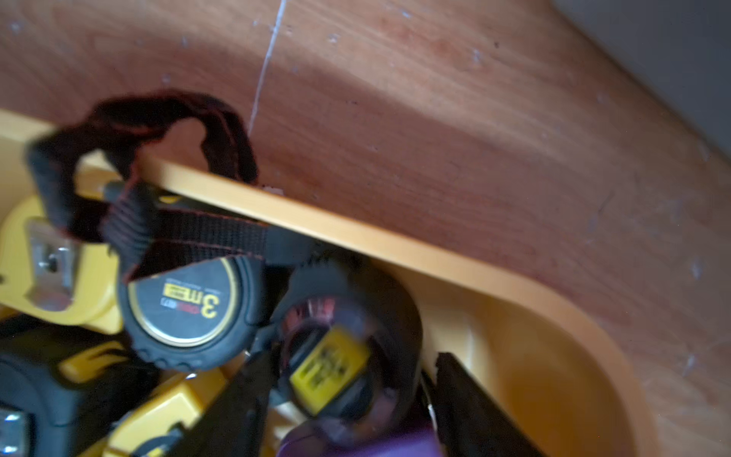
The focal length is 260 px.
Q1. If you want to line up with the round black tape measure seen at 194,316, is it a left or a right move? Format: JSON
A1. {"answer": "left"}

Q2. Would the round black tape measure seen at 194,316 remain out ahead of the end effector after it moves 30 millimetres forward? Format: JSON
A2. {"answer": false}

